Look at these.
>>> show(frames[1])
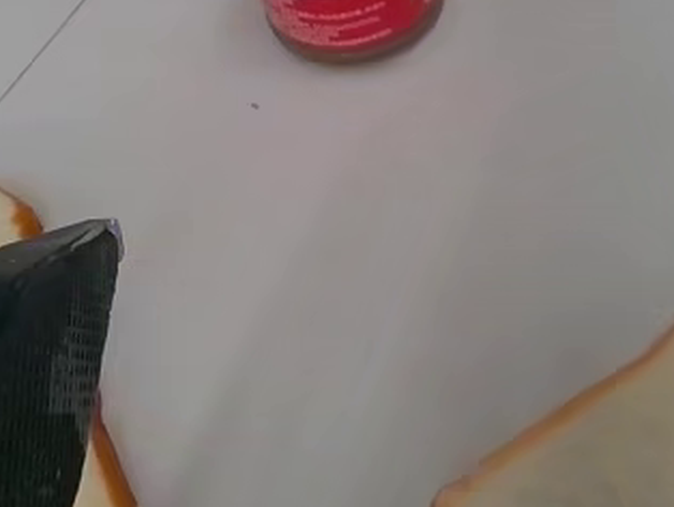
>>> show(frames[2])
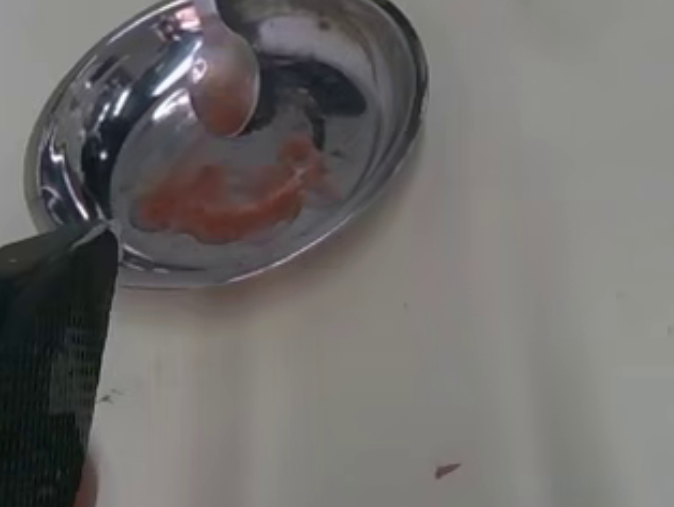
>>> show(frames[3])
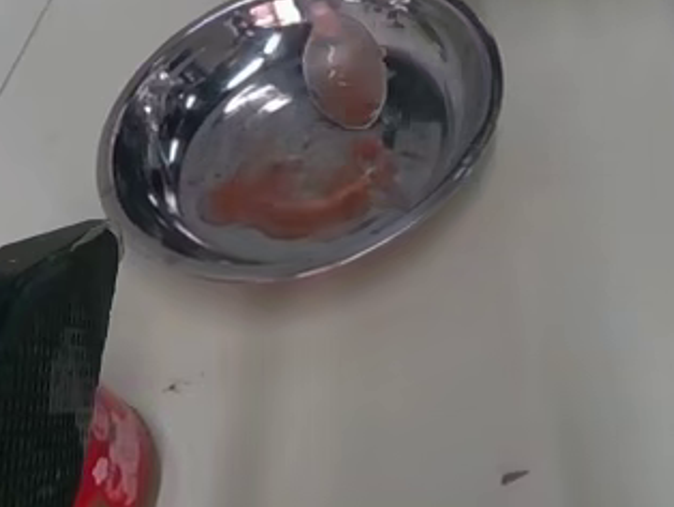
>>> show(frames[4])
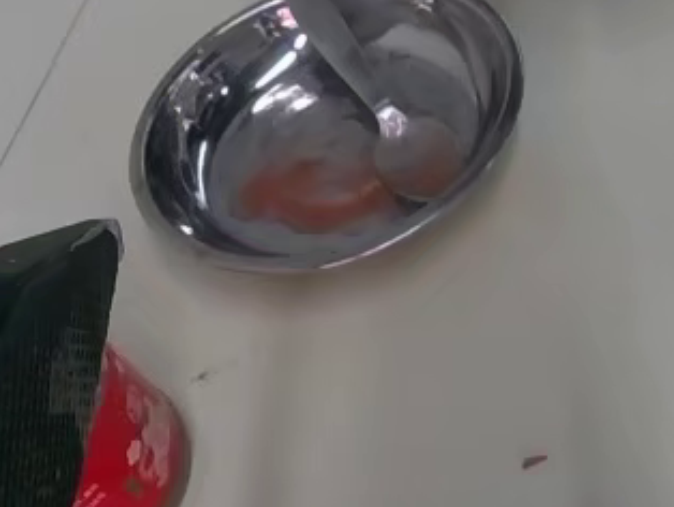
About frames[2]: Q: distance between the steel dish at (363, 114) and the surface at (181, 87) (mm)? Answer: 76mm
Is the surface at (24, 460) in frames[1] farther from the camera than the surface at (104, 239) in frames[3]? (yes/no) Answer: No
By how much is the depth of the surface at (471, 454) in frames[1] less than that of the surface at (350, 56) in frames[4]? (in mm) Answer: 126mm
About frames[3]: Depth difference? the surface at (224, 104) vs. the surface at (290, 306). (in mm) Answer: 54mm
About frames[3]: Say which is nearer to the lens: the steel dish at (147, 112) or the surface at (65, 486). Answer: The surface at (65, 486)
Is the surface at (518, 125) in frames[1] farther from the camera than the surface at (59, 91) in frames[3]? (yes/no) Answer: No
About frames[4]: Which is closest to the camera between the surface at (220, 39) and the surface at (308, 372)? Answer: The surface at (308, 372)
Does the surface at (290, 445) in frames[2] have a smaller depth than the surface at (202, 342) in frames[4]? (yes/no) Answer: Yes
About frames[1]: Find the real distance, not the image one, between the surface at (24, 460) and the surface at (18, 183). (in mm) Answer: 206mm
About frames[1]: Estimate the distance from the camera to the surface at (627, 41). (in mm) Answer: 241mm
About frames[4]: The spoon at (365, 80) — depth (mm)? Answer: 313mm
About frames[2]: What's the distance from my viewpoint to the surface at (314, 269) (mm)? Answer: 264mm
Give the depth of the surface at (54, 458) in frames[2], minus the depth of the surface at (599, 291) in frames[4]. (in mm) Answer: -162mm
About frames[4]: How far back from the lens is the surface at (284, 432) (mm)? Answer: 248mm
